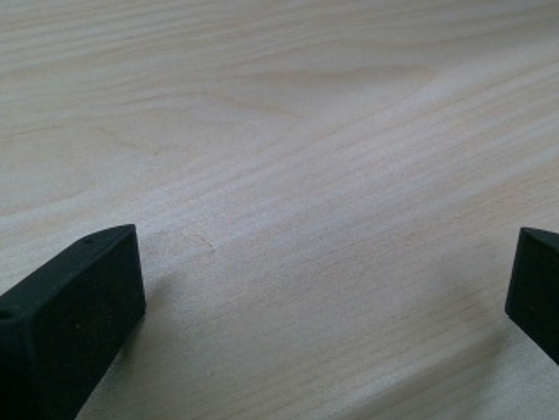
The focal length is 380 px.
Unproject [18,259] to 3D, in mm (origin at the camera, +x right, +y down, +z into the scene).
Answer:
(-98, 19, 144)

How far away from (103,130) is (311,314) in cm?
12.5

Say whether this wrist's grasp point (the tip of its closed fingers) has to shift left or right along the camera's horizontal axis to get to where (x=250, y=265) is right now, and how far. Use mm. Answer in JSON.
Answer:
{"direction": "left", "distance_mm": 24}

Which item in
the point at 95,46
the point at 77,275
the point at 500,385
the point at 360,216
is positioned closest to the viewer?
the point at 77,275

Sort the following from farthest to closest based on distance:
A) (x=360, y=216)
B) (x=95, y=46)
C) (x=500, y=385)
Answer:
(x=95, y=46) → (x=360, y=216) → (x=500, y=385)

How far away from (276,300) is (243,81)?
0.377ft

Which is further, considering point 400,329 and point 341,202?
point 341,202

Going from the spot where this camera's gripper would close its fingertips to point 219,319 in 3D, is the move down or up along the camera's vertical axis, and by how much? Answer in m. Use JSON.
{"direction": "down", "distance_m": 0.031}

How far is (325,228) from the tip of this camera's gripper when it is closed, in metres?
0.042

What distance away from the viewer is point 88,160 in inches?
6.61

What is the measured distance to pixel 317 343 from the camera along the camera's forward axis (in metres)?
0.132

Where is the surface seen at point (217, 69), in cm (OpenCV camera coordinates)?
(-3.2, -7.3, 19.9)

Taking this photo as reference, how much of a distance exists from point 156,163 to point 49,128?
0.179 feet

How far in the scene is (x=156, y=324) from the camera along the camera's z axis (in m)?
0.134

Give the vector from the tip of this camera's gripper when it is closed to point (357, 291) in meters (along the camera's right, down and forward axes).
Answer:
(0.017, 0.023, 0.029)

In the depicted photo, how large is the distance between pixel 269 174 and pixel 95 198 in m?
0.073

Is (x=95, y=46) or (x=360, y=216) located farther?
(x=95, y=46)

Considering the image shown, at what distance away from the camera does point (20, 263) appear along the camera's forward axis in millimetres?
144

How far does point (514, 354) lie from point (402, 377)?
0.043 meters

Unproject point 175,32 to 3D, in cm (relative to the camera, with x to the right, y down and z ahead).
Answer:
(-5.8, -9.9, 21.2)

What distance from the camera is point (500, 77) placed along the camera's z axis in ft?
0.669

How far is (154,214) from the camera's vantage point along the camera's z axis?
156 millimetres

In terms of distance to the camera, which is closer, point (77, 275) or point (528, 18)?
point (77, 275)

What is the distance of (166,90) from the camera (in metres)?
0.190

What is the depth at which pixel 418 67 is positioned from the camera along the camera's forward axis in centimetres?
20.4

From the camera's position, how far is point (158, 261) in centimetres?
14.6

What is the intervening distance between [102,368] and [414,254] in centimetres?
11.6
